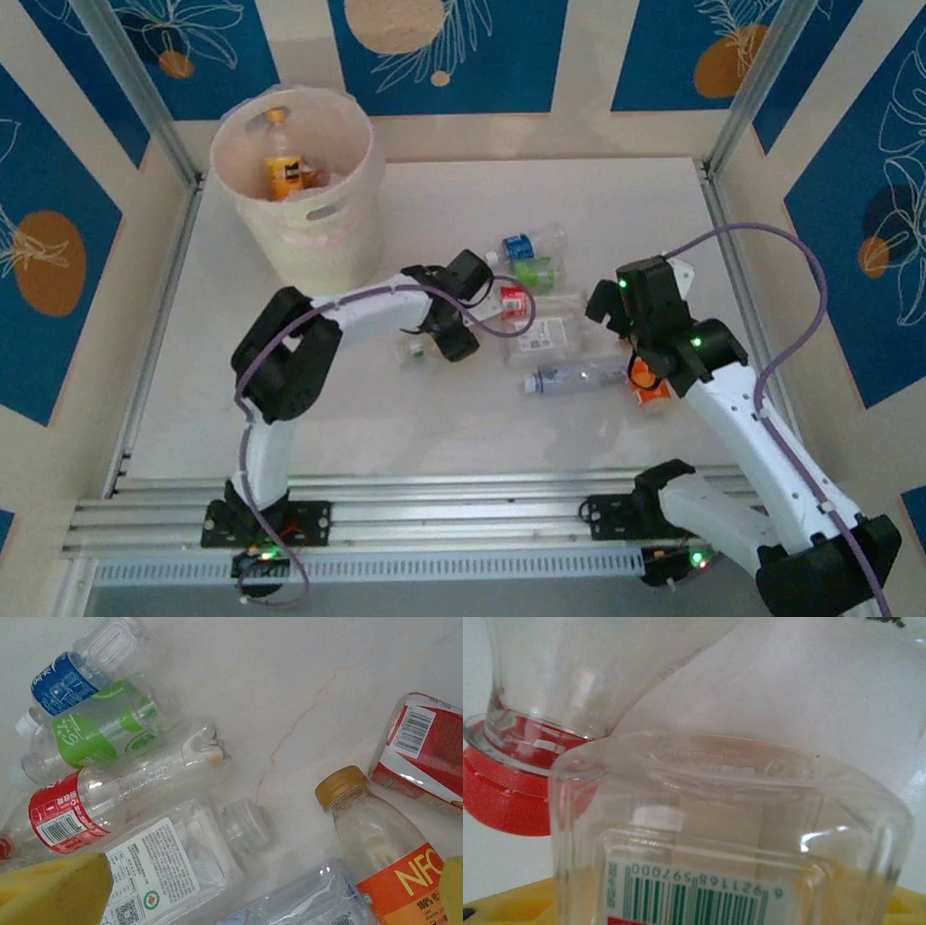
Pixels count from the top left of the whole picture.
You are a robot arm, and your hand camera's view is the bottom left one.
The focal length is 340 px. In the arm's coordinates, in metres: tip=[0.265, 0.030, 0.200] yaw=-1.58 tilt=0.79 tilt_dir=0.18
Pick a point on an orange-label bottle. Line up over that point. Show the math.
Orange-label bottle: at (400, 887)
Going straight down, the gripper lands at: (317, 862)
Error right in the picture: about 0.054 m
Error up in the picture: about -0.014 m
Picture right, in the arm's axes = (cos(yaw), sin(yaw)) = (cos(-1.58), sin(-1.58)) = (-0.009, -1.000)
Picture up, in the arm's axes = (-sin(yaw), cos(yaw)) = (1.000, -0.009)
Move = error right * picture right + error up * picture up = 0.054 * (-0.009, -1.000) + (-0.014) * (1.000, -0.009) = (-0.014, -0.054) m
Goal = tip + move = (0.265, 0.030) + (-0.014, -0.054) = (0.251, -0.024) m
Distance to move = sqrt((-0.014)^2 + (-0.054)^2) = 0.056 m
Lined up already (within 0.02 m)? 0.056 >= 0.02, so no
